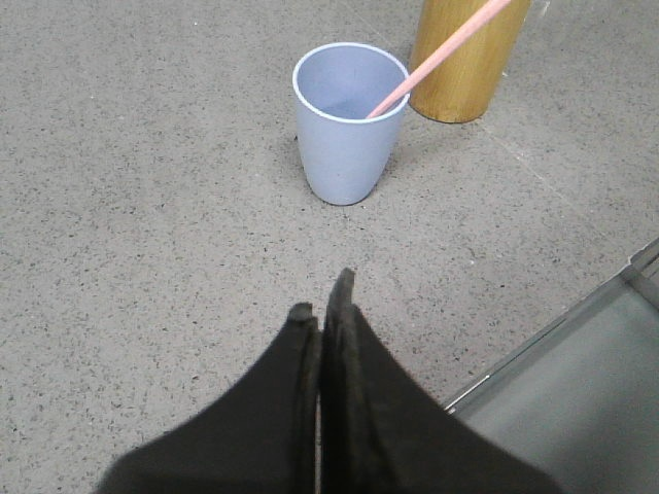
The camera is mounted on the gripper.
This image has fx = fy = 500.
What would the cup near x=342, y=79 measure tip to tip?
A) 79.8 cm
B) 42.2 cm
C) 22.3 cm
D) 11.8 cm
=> D)
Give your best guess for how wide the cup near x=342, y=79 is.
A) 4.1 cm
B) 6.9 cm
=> B)
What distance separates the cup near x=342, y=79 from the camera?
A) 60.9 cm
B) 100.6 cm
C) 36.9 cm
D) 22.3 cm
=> C)
